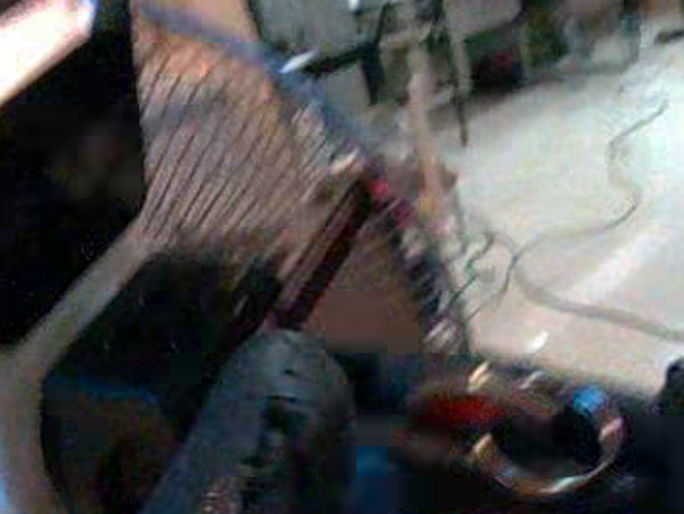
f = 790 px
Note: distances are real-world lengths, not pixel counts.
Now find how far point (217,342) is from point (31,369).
1 in
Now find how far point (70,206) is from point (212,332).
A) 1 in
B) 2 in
A
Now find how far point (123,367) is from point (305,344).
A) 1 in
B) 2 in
B
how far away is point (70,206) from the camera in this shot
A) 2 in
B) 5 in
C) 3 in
B
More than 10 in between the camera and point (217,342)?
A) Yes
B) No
B
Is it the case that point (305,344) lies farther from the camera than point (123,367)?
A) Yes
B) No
B
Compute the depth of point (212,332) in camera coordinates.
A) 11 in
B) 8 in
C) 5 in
C
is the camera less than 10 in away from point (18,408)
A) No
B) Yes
B
